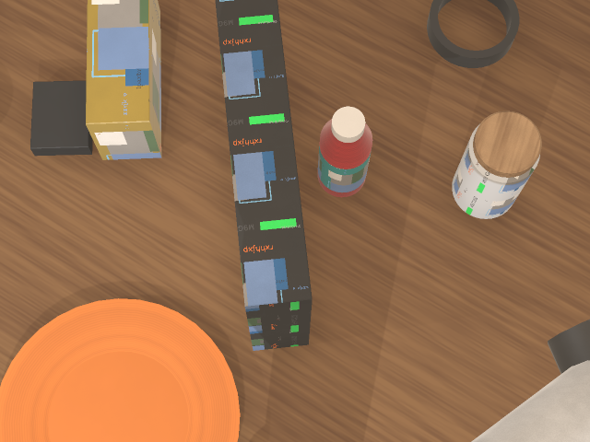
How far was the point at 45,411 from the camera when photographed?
1037mm

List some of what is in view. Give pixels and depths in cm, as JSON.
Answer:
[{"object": "bottle", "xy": [344, 153], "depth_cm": 100.2}]

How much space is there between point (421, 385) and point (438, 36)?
0.359m

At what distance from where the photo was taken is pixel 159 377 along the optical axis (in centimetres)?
104.8

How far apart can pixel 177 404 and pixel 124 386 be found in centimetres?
5.4

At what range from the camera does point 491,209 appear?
3.488 feet

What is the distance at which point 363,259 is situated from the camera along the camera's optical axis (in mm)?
1087

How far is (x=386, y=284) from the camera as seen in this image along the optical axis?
3.540 feet

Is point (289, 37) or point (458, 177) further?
point (289, 37)

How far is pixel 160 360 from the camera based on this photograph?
1.051m

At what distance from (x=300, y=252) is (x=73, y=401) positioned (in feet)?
0.994

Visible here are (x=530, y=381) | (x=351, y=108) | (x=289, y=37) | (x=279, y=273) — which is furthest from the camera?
(x=289, y=37)

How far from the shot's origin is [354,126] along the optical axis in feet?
3.208

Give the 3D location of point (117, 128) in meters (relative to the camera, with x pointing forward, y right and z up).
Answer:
(1.037, -0.168, 0.088)

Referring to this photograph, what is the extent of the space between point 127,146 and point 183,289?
152 millimetres

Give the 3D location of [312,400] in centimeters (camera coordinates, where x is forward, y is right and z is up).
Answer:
(104.6, 1.6, -17.1)

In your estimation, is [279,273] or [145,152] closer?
[279,273]

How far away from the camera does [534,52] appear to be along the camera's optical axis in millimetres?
1153
